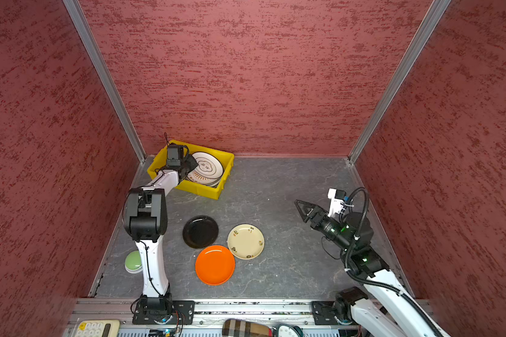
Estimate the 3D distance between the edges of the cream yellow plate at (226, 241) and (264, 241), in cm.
15.8
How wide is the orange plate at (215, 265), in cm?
15.2
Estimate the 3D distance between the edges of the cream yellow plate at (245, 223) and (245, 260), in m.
0.153
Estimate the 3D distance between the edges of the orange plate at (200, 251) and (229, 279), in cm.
15.6
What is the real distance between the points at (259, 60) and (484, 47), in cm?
66.3
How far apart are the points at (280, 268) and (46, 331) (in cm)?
76.4
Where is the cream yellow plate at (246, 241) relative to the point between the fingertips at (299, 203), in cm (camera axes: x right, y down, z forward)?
-17.4, 17.9, 16.4
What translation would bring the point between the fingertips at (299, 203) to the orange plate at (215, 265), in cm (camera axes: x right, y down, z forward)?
-29.8, 25.0, 9.6
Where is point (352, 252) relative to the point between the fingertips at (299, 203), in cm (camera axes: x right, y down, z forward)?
9.1, 11.0, -17.3
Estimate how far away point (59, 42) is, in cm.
70.0
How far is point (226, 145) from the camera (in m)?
1.234
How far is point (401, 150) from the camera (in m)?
0.925
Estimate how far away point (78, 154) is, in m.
0.781
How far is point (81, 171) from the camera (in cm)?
79.3
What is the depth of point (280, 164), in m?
1.221
